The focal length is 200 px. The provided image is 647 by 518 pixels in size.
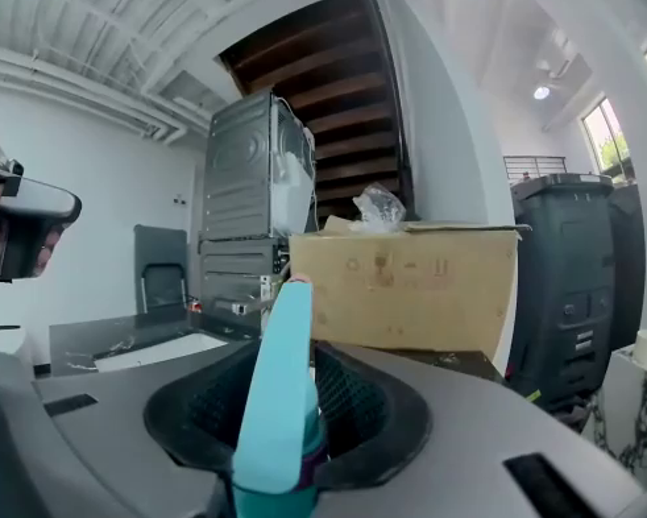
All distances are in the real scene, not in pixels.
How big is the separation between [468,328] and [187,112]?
2.552m

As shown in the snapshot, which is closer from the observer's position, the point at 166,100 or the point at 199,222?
the point at 166,100

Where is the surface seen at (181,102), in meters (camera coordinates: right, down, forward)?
(-1.312, -1.470, 1.252)

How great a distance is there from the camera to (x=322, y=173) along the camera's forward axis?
7.077ft

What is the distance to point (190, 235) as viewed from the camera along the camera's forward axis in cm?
220.7

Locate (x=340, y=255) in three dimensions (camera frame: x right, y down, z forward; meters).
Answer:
(0.039, -0.009, 0.451)

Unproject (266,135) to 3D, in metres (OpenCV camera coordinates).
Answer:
(-0.264, -0.598, 0.826)

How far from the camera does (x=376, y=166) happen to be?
1.974 m

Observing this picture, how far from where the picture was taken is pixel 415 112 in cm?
129.5

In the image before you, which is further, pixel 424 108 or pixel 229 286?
pixel 424 108

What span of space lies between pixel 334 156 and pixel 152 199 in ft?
6.904

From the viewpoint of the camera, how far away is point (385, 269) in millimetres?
416

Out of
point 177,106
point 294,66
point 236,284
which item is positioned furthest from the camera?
point 177,106

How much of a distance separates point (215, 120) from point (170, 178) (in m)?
1.557

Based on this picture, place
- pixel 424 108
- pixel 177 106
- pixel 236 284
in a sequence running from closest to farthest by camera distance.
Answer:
pixel 236 284, pixel 424 108, pixel 177 106

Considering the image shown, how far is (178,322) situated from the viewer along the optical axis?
539 millimetres

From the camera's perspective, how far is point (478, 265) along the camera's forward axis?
34.9 centimetres

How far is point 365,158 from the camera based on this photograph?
199.4 cm

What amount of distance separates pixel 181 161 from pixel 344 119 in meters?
2.092

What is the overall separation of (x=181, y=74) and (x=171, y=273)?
208.5cm

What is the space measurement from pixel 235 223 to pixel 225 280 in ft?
0.947

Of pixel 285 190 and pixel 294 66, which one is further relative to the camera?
pixel 294 66

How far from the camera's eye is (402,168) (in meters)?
1.867
